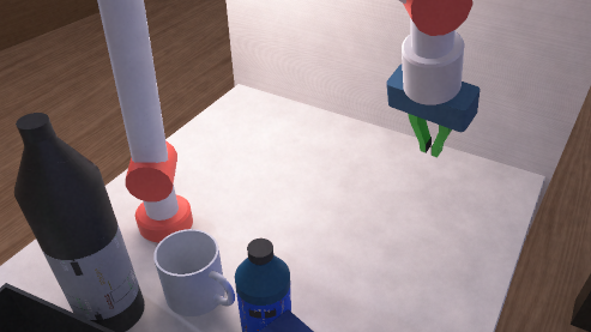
Input: What is the depth value of the bottle at pixel (261,288)?
Output: 23.4 inches
Input: please estimate depth for pixel (131,301)
Output: 26.6 inches
Input: How far is pixel (131,301) away from the bottle at pixel (261,288)?
Output: 7.8 inches
Input: Is it the case that pixel (35,254) is closer to the camera than pixel (128,276)?
Output: nope
Input: Estimate the real-world distance between pixel (128,276) and pixel (85,168).
Output: 6.7 inches
